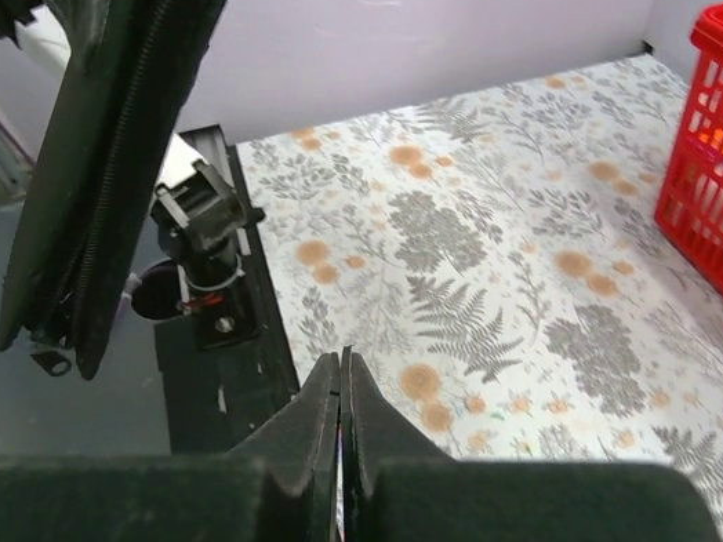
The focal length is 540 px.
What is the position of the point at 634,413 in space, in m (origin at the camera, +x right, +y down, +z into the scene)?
(0.252, 0.132, 0.499)

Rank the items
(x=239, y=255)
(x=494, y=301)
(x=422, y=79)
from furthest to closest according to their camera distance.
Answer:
(x=422, y=79), (x=239, y=255), (x=494, y=301)

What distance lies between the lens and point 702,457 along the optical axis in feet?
1.539

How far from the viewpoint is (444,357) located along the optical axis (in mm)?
549

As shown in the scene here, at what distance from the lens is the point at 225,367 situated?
21.81 inches

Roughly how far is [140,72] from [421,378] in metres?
0.439

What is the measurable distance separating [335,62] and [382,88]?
0.091m

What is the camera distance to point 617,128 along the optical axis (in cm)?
79.2

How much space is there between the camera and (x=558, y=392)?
51.8 cm

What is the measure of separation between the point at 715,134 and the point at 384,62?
47.6 cm

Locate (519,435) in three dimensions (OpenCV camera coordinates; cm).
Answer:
(14.4, 15.0, 49.0)

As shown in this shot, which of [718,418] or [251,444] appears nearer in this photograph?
[251,444]

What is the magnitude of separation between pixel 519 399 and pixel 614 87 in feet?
1.940

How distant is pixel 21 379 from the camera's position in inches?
21.83

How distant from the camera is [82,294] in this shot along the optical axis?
181 mm

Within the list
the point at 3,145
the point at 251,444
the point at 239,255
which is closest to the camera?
the point at 251,444

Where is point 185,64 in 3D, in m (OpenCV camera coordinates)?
(-0.046, -0.054, 0.143)

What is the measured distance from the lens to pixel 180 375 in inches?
21.57

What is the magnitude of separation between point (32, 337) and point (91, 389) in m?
0.397

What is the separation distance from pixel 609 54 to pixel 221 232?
79.2 centimetres

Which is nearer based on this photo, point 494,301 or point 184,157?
point 184,157

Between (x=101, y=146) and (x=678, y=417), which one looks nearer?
(x=101, y=146)

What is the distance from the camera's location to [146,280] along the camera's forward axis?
2.100 feet
